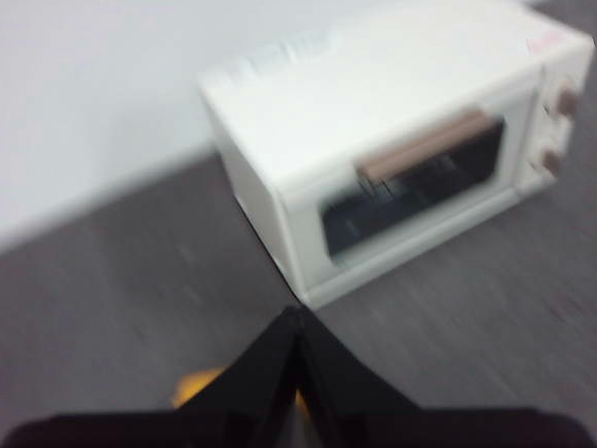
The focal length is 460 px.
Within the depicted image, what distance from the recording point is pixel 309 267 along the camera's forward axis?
0.492 m

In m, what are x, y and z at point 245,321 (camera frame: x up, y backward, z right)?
(-0.117, -0.553, -0.063)

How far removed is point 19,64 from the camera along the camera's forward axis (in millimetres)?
589

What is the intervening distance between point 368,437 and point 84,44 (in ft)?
2.226

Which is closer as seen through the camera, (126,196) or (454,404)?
(454,404)

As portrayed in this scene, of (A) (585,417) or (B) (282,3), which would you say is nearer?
(A) (585,417)

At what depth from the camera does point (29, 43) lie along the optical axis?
0.580 m

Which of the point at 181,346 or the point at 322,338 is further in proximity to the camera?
the point at 181,346

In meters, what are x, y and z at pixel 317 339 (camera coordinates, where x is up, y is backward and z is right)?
(-0.027, -0.107, 0.004)

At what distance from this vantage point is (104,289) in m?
0.622

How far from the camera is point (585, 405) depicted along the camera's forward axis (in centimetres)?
42.9

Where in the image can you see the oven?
(400, 145)

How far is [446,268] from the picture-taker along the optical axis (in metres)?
0.556

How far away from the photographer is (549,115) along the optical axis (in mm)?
498

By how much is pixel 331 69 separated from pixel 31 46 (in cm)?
38.3

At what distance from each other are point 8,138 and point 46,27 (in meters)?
0.160

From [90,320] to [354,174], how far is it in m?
0.392

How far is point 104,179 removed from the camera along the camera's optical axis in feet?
2.411
